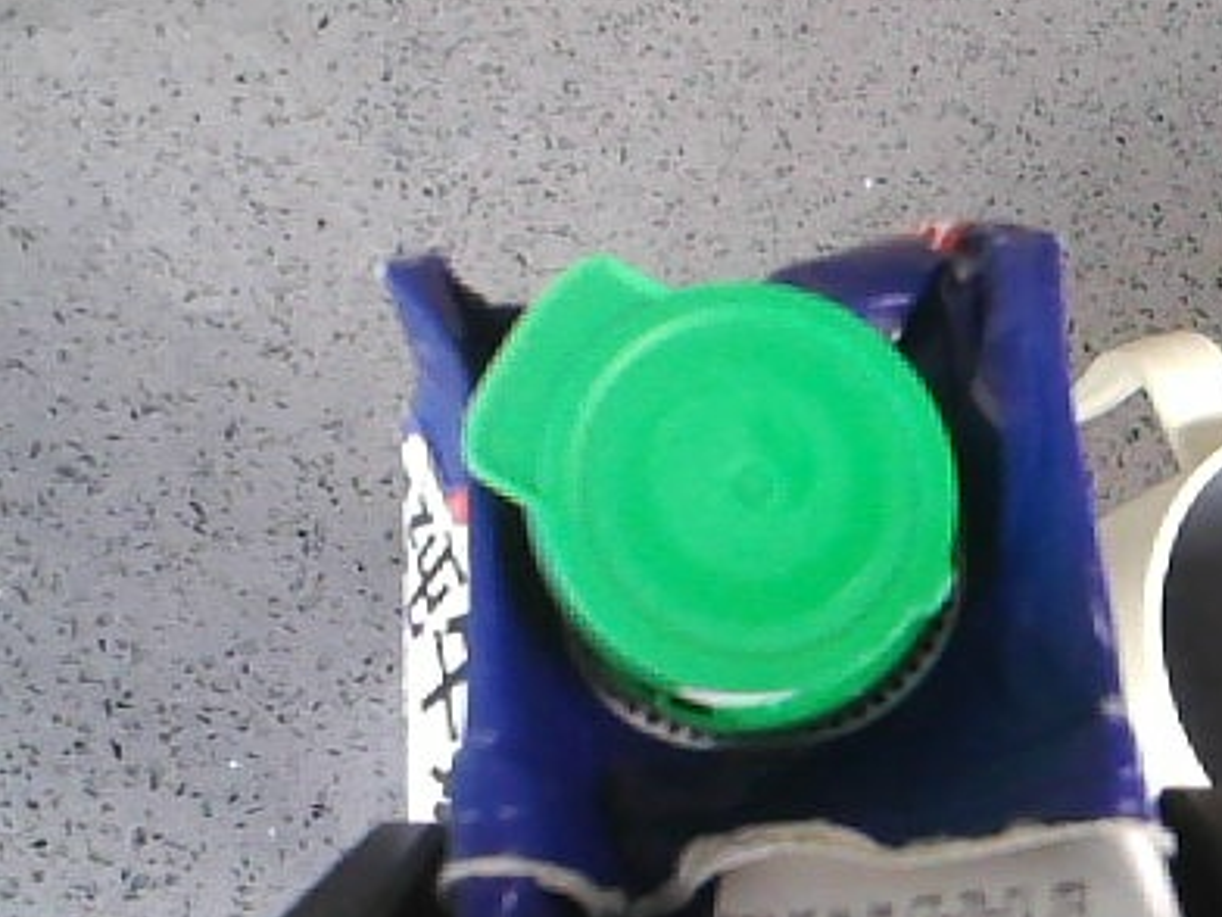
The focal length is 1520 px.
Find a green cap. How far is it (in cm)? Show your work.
Location: (721, 453)
Endpoints: (542, 296), (903, 658)
Apparent size = sqrt((903 - 542)^2 + (658 - 296)^2) = 511 px
Actual size ≈ 3.5 cm
Depth = focal length * actual size / apparent size = 1520 * 3.5 / 511 = 10.4 cm
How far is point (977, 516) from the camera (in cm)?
10.9
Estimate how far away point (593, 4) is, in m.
0.359
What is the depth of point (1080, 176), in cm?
38.5
